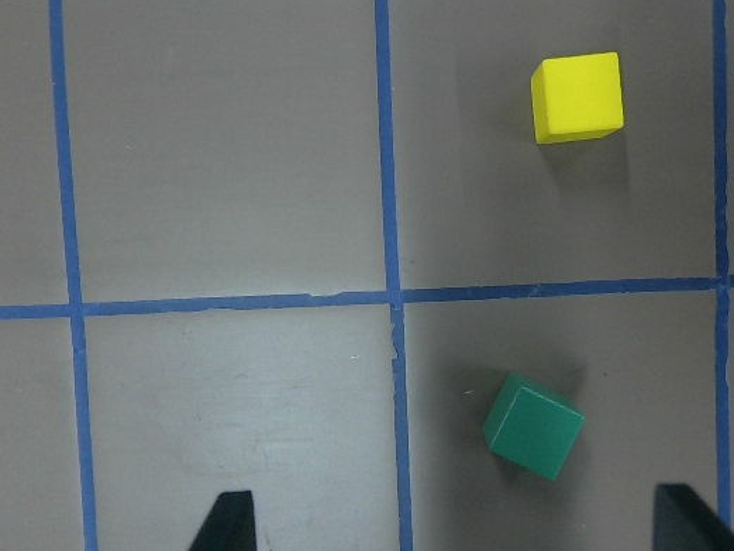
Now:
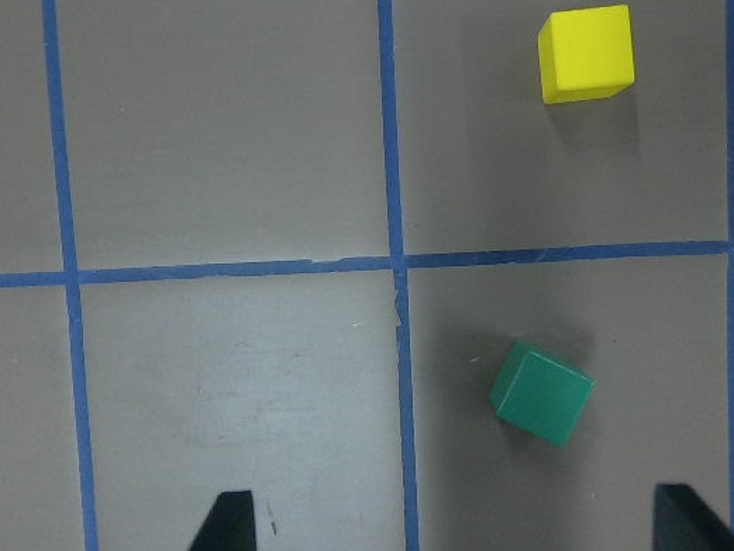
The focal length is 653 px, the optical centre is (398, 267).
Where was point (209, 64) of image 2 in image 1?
[212, 103]
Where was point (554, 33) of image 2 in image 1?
[546, 78]
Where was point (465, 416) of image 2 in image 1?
[459, 447]
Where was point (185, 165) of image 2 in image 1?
[188, 201]
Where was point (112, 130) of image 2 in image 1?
[117, 167]
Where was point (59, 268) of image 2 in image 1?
[65, 300]
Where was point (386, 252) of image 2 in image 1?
[383, 287]
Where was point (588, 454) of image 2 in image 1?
[579, 485]
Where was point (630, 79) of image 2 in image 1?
[619, 123]
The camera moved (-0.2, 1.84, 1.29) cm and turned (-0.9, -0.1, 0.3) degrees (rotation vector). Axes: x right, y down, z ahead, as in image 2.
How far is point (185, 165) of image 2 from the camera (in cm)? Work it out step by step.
Same point in image 1: (188, 201)
Lens distortion: small
Without the rotation = (188, 201) rotated by (0.9, 0.1, -0.3) degrees = (189, 192)
Disparity in y = 192 − 165 = 27 px
Pixels from centre = 192 − 267 = -75 px
Depth = (focal length × move down − pixels from centre × move ahead) / disparity = (653 × 1.84 − (-75) × 1.29) / 27 = (1201.52 − (-96.75)) / 27 = 1298.27 / 27 = 48.1 cm
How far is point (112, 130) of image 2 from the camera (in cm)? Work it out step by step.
Same point in image 1: (117, 167)
Lens distortion: small
Without the rotation = (117, 167) rotated by (0.9, 0.1, -0.3) degrees = (117, 158)
Disparity in y = 158 − 130 = 28 px
Pixels from centre = 158 − 267 = -109 px
Depth = (focal length × move down − pixels from centre × move ahead) / disparity = (653 × 1.84 − (-109) × 1.29) / 28 = (1201.52 − (-140.61)) / 28 = 1342.13 / 28 = 47.9 cm
